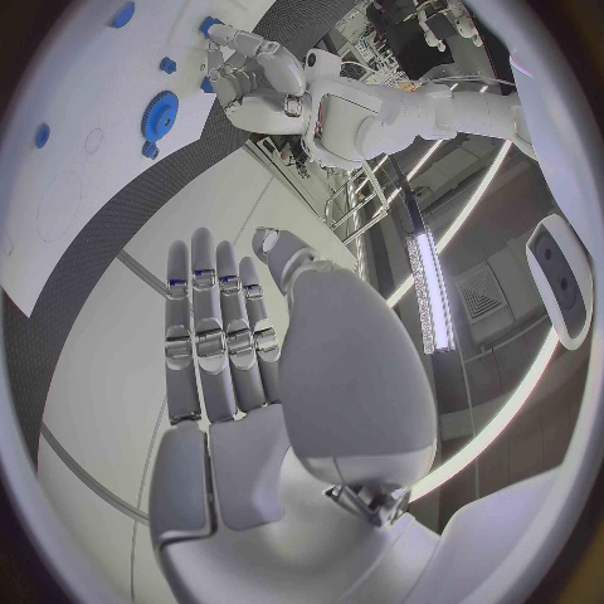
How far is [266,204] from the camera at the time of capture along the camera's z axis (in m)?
1.25

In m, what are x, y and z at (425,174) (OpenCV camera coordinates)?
(2.525, -1.998, 2.410)

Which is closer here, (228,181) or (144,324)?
(144,324)

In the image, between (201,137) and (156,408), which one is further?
(156,408)

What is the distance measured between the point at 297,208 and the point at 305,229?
155 millimetres

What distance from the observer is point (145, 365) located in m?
0.86

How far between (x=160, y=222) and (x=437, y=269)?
4.886 ft

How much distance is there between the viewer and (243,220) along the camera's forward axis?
47.92 inches

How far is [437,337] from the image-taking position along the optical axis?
0.46m

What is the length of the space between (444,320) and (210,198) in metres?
1.43

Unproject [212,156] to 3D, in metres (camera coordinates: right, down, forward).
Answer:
(-0.256, -0.355, 0.413)

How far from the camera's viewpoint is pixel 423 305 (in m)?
0.53

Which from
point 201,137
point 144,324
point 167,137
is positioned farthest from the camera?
point 144,324

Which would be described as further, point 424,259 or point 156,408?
point 156,408

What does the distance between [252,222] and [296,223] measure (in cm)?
35.2

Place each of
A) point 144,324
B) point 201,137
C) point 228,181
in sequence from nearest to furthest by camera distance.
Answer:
point 201,137
point 144,324
point 228,181

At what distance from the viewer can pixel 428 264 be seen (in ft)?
1.73

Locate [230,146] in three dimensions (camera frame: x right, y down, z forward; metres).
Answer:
(-0.234, -0.446, 0.490)

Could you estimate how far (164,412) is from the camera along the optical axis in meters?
0.94

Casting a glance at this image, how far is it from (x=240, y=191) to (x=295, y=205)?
439 millimetres

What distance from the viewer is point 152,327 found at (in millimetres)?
906

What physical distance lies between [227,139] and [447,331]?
86.8cm

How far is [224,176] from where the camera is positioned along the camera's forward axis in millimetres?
1088
